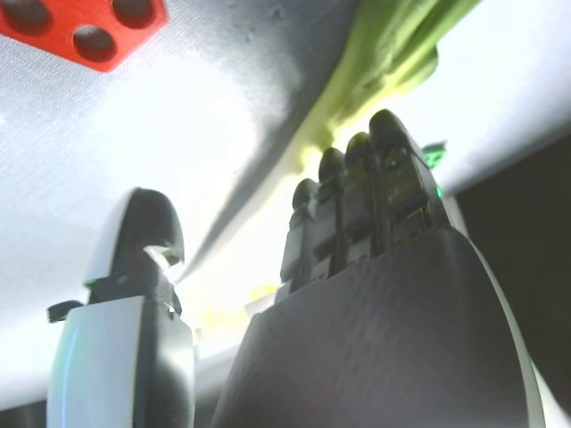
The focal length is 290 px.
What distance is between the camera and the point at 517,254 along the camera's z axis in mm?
482

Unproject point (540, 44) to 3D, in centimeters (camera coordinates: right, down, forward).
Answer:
(17.9, -13.5, 21.3)

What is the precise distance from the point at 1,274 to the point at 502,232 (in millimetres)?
627

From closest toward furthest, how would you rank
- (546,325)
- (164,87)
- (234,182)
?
(164,87) < (234,182) < (546,325)

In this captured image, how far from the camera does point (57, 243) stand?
7.46 inches

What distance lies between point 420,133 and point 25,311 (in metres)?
0.384

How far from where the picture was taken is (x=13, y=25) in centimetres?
8.5

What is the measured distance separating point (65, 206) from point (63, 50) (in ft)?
0.335

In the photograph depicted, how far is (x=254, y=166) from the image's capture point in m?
0.203

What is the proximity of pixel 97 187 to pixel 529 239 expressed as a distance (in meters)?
0.581

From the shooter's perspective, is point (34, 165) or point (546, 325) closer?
point (34, 165)

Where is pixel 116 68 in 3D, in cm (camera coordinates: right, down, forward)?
(-7.3, -6.1, 11.3)

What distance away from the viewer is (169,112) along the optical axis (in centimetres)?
14.0

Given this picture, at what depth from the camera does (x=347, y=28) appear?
13.8cm

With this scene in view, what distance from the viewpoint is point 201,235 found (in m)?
0.259

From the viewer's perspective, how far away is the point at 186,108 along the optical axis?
5.58 inches

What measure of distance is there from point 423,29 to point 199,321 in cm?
44.0

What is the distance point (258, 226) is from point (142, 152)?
0.470 ft

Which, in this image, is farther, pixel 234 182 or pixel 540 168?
pixel 540 168

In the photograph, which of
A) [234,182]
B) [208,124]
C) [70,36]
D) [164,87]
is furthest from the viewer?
[234,182]

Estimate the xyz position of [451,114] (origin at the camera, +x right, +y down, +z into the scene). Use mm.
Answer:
(130, -94, 252)

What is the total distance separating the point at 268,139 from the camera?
0.185 m

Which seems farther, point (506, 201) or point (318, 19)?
point (506, 201)
